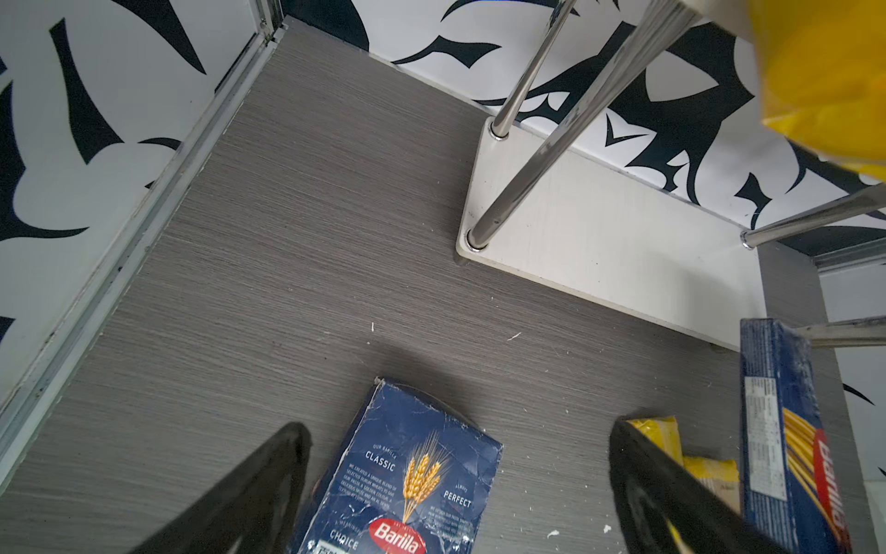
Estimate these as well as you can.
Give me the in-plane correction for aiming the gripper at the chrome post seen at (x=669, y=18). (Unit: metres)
0.091 metres to the right, 0.117 metres up.
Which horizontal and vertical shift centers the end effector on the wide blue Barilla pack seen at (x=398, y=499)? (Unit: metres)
0.045 metres to the left, 0.195 metres down.
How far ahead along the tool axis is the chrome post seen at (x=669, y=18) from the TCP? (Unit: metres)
0.098 metres.
